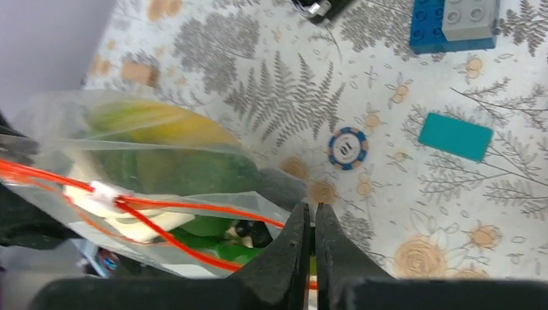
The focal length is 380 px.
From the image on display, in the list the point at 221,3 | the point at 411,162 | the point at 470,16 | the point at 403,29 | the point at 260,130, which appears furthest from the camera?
the point at 221,3

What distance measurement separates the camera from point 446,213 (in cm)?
27.8

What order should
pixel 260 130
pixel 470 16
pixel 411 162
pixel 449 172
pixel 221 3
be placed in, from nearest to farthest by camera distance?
pixel 470 16 → pixel 449 172 → pixel 411 162 → pixel 260 130 → pixel 221 3

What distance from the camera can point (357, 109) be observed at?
1.123ft

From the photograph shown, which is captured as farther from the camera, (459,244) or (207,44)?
(207,44)

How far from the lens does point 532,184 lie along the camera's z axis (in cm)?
24.5

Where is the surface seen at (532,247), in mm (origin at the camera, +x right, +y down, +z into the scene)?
(177, 63, 239)

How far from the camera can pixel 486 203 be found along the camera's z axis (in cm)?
26.2

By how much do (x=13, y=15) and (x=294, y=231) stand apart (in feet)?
2.36

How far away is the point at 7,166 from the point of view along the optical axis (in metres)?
0.17

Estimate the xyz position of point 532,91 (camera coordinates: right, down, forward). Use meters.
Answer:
(0.187, -0.046, 0.255)

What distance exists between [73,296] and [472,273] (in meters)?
0.29

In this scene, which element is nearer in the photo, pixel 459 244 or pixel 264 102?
pixel 459 244

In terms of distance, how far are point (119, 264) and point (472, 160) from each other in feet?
1.49

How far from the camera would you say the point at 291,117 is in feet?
1.27

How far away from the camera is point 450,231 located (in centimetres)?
27.4

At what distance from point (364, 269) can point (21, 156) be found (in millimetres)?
162

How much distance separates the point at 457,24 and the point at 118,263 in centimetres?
49.0

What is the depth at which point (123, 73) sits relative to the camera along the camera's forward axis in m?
0.59

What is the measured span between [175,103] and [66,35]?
33.4 centimetres

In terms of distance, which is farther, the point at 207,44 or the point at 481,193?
the point at 207,44

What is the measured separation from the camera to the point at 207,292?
34 millimetres

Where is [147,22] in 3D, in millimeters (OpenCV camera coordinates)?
(-185, -195, 586)
